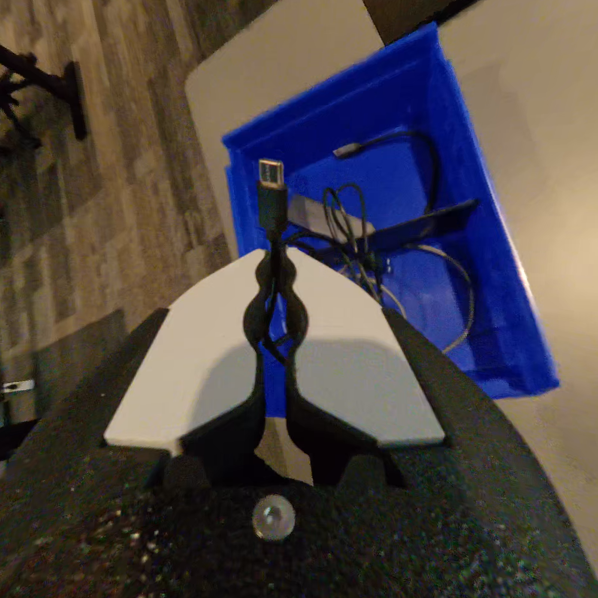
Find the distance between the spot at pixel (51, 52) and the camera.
About 2132 millimeters
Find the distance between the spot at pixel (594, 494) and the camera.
About 298 millimeters
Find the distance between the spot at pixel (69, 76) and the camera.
About 1997 millimeters
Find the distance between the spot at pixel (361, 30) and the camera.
About 404 millimeters
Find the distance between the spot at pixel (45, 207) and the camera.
About 2013 millimeters
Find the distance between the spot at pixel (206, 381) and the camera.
About 75 millimeters
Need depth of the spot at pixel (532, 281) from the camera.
About 323 millimeters
